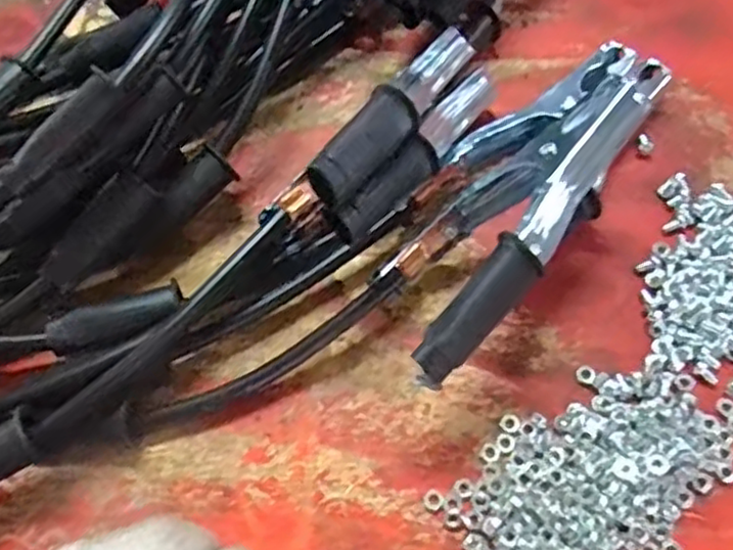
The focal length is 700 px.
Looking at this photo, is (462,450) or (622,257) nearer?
(462,450)

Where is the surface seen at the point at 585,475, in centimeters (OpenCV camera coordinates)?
(9.1, 8.4, 29.3)

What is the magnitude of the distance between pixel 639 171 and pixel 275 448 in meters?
0.230

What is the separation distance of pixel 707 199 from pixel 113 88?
0.282 metres

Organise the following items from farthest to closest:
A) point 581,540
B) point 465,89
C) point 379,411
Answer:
point 465,89, point 379,411, point 581,540

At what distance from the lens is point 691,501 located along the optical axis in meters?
0.292

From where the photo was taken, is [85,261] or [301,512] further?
[85,261]

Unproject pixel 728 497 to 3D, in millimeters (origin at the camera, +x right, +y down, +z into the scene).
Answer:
(151, 93, 294)

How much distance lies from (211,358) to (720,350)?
23.2 centimetres

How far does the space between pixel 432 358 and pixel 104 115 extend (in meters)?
0.170

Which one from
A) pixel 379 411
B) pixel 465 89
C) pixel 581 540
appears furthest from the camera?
pixel 465 89

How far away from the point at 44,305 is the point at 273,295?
0.108 m

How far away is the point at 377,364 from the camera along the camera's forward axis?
12.74 inches

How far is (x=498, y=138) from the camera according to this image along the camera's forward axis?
0.336 m

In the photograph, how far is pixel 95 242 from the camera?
32.8 centimetres

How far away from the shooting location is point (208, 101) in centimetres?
34.5

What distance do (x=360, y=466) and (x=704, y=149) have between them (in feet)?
0.794

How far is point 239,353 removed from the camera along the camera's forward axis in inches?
12.98

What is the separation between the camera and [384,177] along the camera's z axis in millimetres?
290

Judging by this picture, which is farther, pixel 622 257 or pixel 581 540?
pixel 622 257

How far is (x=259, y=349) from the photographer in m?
0.331

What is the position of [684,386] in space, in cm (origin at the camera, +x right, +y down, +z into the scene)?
(14.1, 5.0, 31.1)

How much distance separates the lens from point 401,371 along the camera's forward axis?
1.059ft
